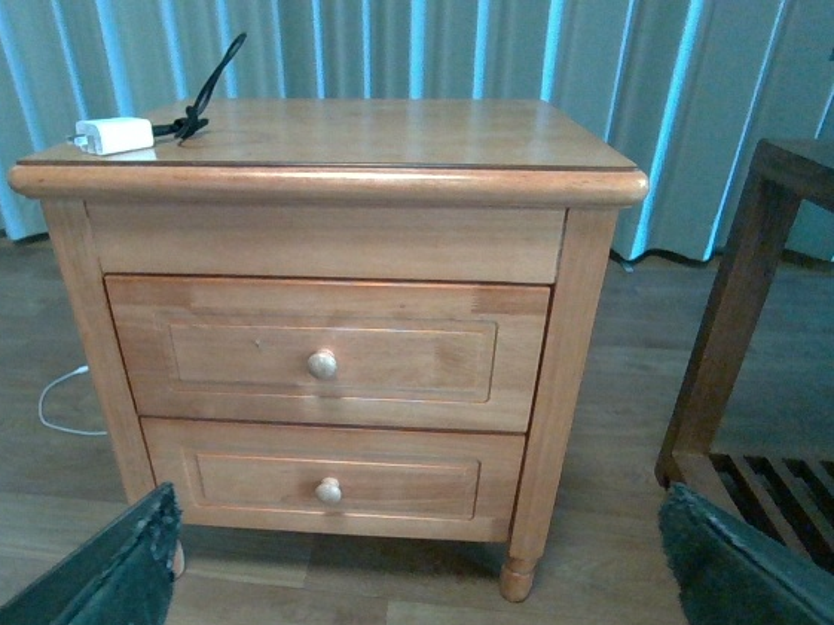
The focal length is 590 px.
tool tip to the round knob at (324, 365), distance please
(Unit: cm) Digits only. 41.8
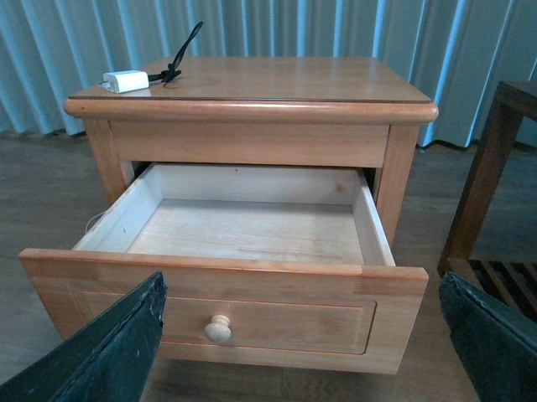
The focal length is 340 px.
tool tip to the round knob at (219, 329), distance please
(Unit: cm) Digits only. 24.0
